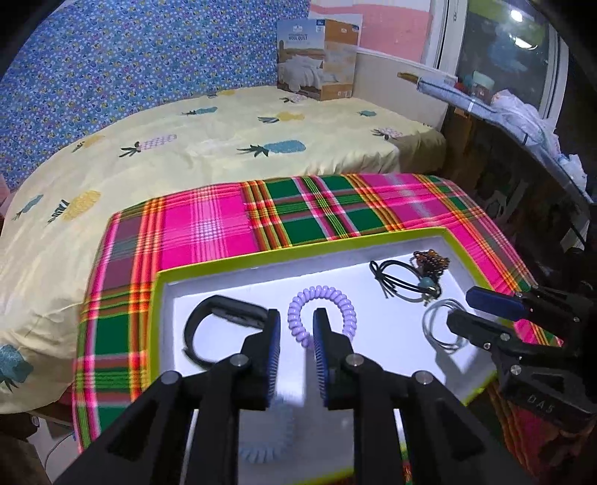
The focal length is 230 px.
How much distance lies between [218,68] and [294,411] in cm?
142.9

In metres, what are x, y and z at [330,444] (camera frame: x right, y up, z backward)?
(0.022, -0.118, -0.107)

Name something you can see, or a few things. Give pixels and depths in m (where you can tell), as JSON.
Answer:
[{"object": "pale yellow pineapple quilt", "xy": [187, 149], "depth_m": 0.521}, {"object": "plaid cloth", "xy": [231, 224], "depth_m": 0.228}, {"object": "black wristband", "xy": [220, 321], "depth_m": 0.159}, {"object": "purple spiral hair tie", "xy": [323, 299]}, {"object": "charm", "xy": [403, 278], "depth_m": 0.200}, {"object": "grey hair tie", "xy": [442, 325]}]

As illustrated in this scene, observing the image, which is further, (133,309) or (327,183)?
(327,183)

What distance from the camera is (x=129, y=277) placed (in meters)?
0.17

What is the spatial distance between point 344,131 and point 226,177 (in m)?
0.49

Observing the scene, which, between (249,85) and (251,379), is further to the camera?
(249,85)

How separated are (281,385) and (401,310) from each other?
4.51 inches

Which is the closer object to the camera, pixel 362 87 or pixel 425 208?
pixel 425 208

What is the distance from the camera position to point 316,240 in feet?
0.74

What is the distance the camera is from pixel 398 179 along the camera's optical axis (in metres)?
0.33

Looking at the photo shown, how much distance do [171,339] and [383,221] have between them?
0.806 feet

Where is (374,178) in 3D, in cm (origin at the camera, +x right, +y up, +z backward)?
(12.0, 11.7, -31.9)

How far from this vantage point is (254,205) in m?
0.25

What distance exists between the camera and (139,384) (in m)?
0.12

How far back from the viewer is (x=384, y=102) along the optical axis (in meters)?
1.05

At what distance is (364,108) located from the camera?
104.3 centimetres

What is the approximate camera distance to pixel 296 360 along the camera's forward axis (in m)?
0.14
